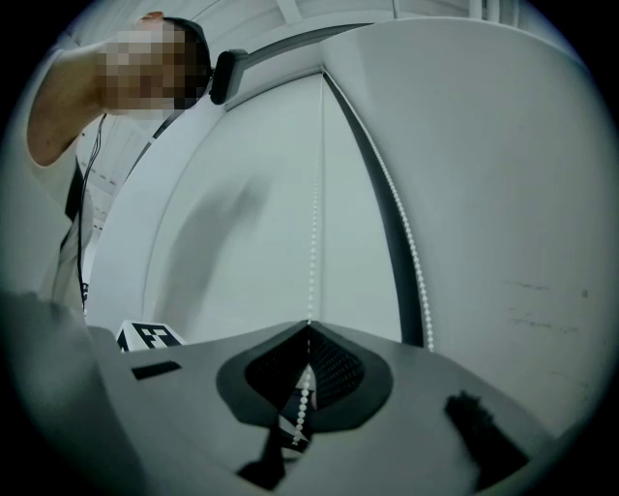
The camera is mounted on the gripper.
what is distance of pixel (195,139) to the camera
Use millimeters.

~560 mm

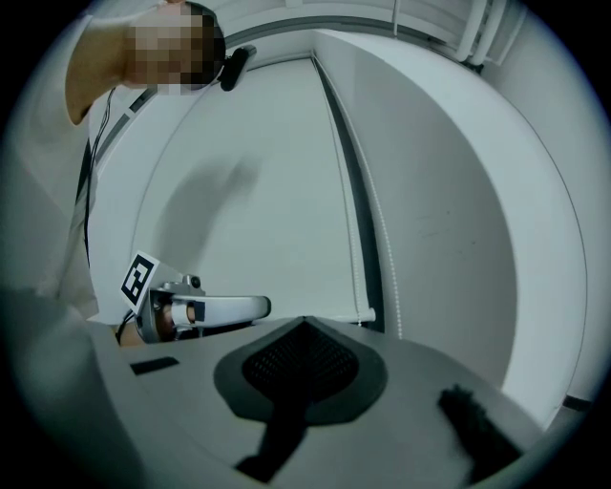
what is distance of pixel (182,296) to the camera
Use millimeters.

~116 mm

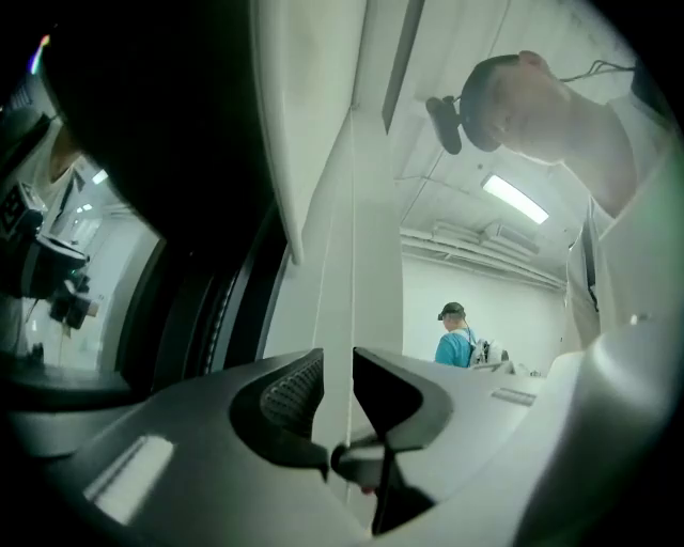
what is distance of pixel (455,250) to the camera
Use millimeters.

~1983 mm

